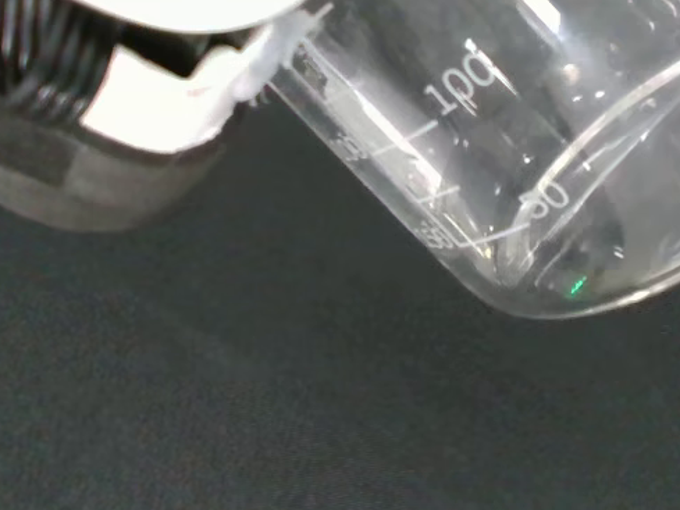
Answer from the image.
From the lens, pixel (448, 481) is about 25.7 centimetres away.
The image puts pixel (406, 270) at a depth of 25.6 centimetres.
The estimated depth of pixel (348, 334) from the camera is 25.5 centimetres.
In this image, the depth of pixel (198, 399) is roughly 25.2 centimetres.
Relative to the camera, pixel (588, 482) sits at a depth of 26.0 centimetres.
